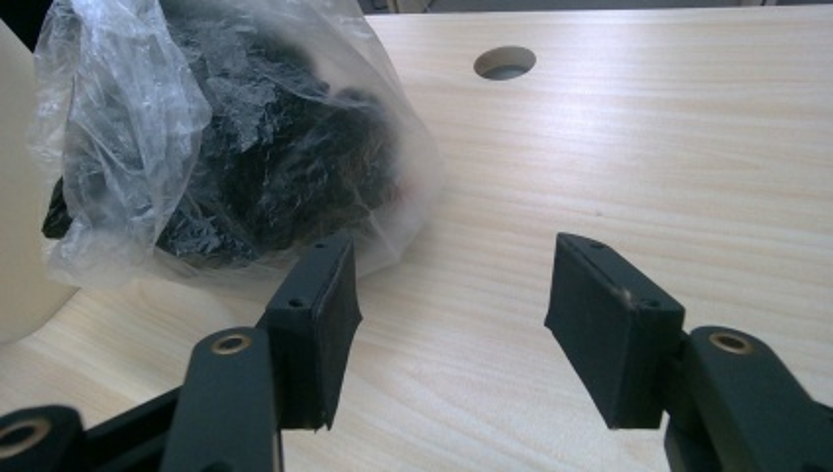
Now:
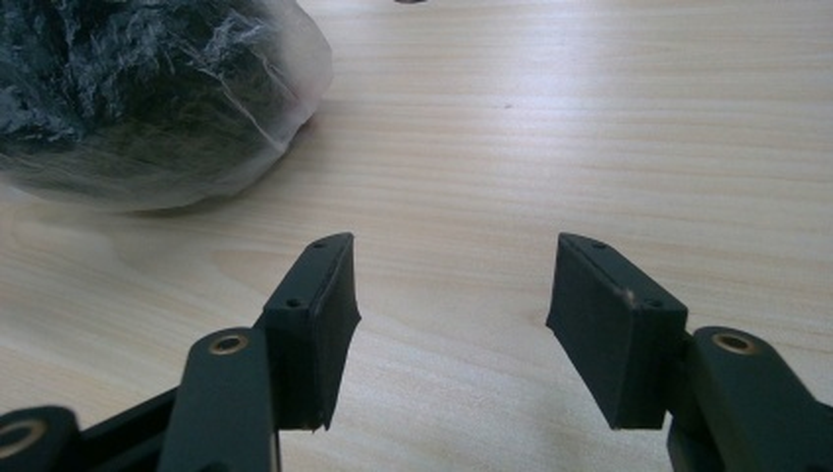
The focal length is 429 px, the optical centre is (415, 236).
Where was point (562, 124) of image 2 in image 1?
[655, 242]
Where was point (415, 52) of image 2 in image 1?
[505, 140]
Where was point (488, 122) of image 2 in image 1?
[582, 230]
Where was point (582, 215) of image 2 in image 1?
hidden
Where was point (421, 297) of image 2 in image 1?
[529, 411]
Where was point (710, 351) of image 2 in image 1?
on the gripper
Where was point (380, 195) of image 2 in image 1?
[482, 297]
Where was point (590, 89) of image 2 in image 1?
[681, 205]
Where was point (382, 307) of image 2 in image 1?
[493, 417]
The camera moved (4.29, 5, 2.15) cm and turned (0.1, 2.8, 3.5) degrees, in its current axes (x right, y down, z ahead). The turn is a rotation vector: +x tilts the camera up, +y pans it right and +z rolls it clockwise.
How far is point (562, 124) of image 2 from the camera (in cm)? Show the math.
Same point in image 1: (655, 242)
Lens distortion: small
Without the rotation = (655, 242) rotated by (-0.1, -2.8, -3.5) degrees = (628, 229)
Shift in y = 229 - 124 = 105 px
Pixels from centre = 229 - 236 = -7 px
Depth = (focal length · move down - pixels from centre · move ahead) / shift = (429 · 5 - (-7) · 2.15) / 105 = (2145 - (-15.05)) / 105 = 2160.05 / 105 = 20.6 cm
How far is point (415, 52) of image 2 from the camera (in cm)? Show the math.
Same point in image 1: (505, 140)
Lens distortion: small
Without the rotation = (505, 140) rotated by (-0.1, -2.8, -3.5) degrees = (477, 137)
Shift in y = 137 - 52 = 85 px
Pixels from centre = 137 - 236 = -99 px
Depth = (focal length · move down - pixels from centre · move ahead) / shift = (429 · 5 - (-99) · 2.15) / 85 = (2145 - (-212.85)) / 85 = 2357.85 / 85 = 27.7 cm
